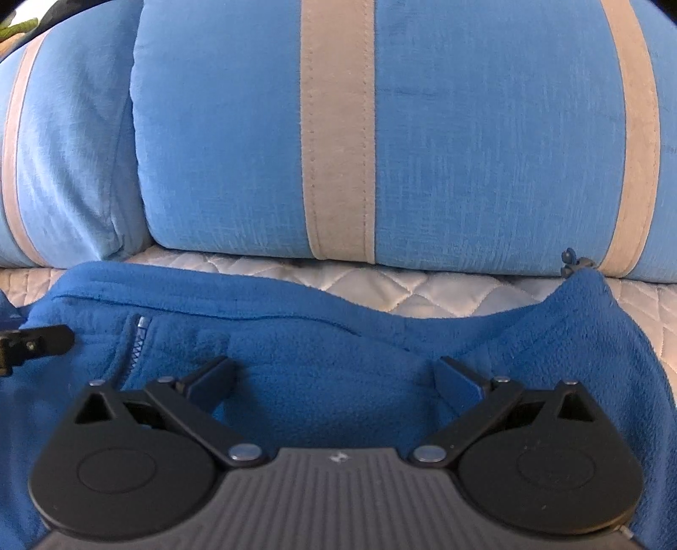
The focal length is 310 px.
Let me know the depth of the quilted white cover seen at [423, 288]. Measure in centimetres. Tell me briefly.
The quilted white cover seen at [423, 288] appears at a camera distance of 20.8 centimetres.

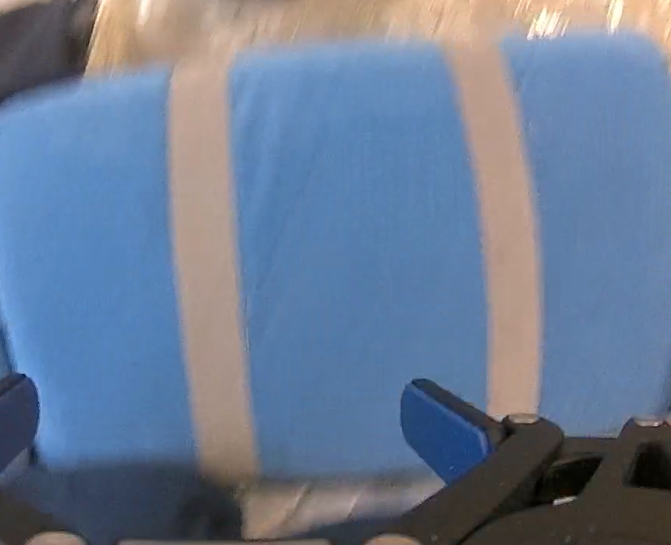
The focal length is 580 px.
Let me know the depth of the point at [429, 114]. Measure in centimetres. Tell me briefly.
The point at [429, 114] appears at a camera distance of 40.7 centimetres.

